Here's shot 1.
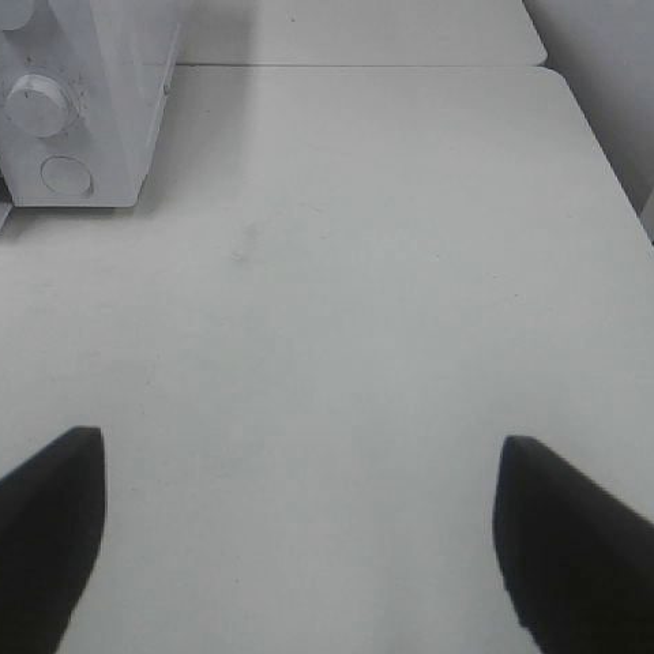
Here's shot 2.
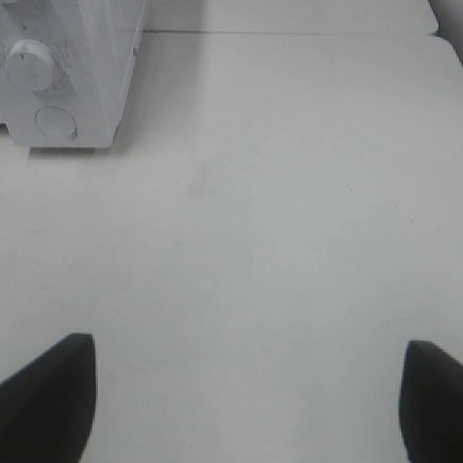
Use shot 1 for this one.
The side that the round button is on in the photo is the left.
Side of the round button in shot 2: left.
